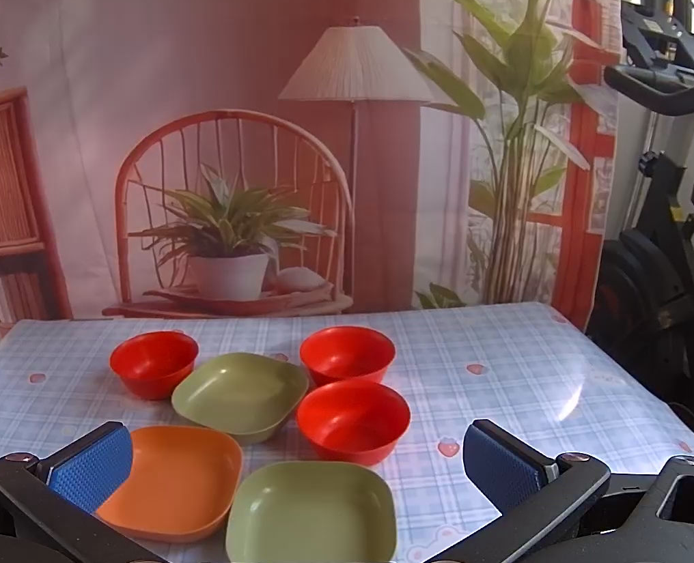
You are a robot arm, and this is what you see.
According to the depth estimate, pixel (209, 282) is 893 mm from the camera.
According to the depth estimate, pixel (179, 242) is 858 mm from the camera.
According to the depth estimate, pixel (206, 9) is 695 mm from the camera.
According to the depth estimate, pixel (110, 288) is 885 mm from the camera.
